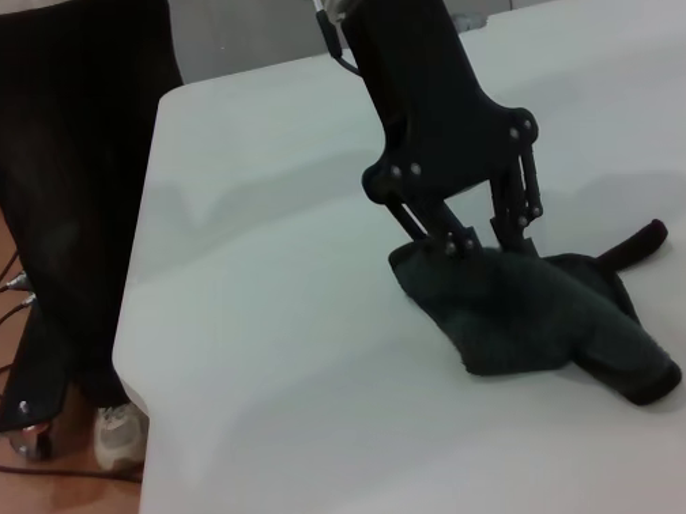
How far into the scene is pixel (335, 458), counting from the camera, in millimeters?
It's about 345 millimeters away.
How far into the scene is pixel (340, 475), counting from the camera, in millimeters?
It's about 337 millimeters away.
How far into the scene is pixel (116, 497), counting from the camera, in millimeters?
It's about 1399 millimeters away.
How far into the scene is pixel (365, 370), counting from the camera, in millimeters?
It's about 386 millimeters away.
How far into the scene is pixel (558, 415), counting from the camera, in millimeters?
It's about 340 millimeters away.
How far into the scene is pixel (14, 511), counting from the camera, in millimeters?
It's about 1418 millimeters away.
